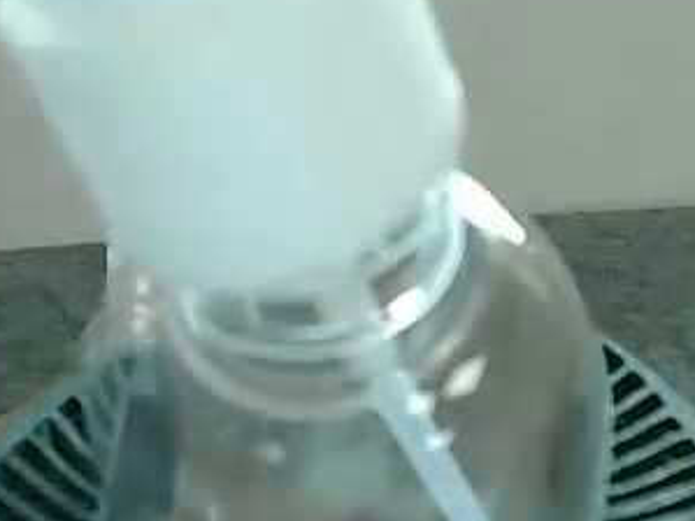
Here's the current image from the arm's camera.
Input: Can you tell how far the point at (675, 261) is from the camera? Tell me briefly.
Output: It's 440 millimeters away.
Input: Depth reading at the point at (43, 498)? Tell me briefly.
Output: Maybe 96 millimeters.
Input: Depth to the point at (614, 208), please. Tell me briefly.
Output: Estimated at 472 millimeters.
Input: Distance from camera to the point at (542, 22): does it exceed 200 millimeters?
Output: yes
